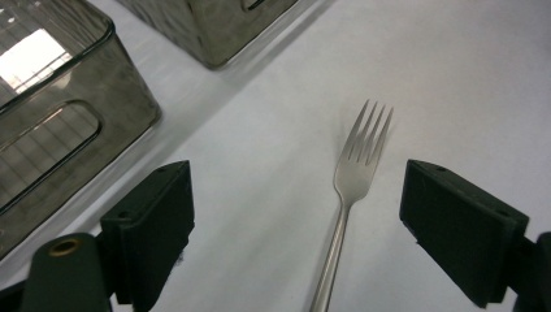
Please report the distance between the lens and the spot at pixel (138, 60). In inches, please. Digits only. 8.4
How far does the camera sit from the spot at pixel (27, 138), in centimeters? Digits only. 18.5
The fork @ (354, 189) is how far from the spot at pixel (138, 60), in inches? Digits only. 7.3
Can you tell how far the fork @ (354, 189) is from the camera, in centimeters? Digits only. 18.1
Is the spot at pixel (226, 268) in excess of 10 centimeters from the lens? yes
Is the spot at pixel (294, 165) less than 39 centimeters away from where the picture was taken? yes
